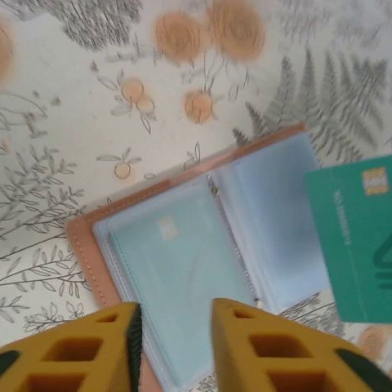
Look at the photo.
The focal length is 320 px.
Q: The teal card at column 376, row 237 is how far from the camera in cm? Answer in a sentence.
A: It's roughly 14.7 cm from the lens.
Q: Tell me the distance from the camera to pixel column 160, row 69. (Unit: cm) Tell me briefly.
A: Roughly 17.2 cm.
Q: How far is pixel column 297, row 227 from where the picture was taken in cm? Tell me briefly.
A: Somewhere near 20.2 cm.
Q: What is the distance between the camera and pixel column 121, row 99 in cm? Answer in a sentence.
A: Pixel column 121, row 99 sits about 16.2 cm away.
Q: Give the 3D distance separating the teal card at column 376, row 237 and pixel column 121, row 99. (Unit: cm) Tell me briefly.
A: Best guess: 13.6 cm.
Q: Let me know whether pixel column 70, row 188 is farther from the camera than 10 cm. (yes/no)
A: yes
